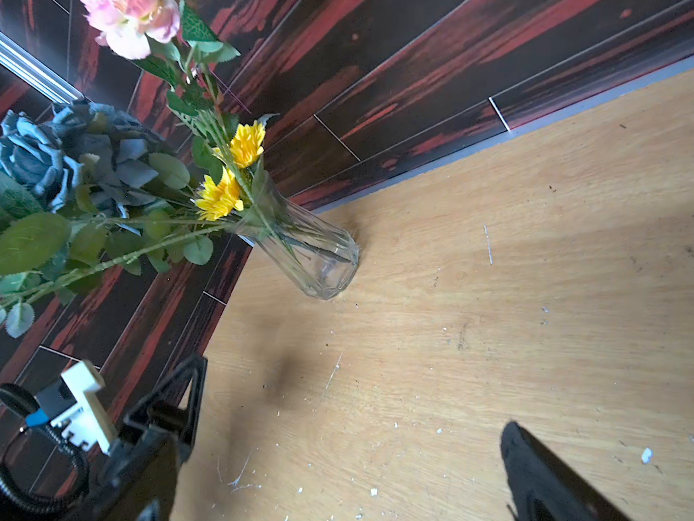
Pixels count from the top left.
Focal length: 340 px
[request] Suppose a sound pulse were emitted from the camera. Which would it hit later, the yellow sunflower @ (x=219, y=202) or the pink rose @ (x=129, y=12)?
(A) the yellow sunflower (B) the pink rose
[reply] A
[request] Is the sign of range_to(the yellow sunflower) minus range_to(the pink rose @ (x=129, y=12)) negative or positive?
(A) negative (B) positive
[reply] B
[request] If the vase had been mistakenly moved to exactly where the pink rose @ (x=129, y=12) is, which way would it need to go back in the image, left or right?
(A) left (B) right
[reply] B
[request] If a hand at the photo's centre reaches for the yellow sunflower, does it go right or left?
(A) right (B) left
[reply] B
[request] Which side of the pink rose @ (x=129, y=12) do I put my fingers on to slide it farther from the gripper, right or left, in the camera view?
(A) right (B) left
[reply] A
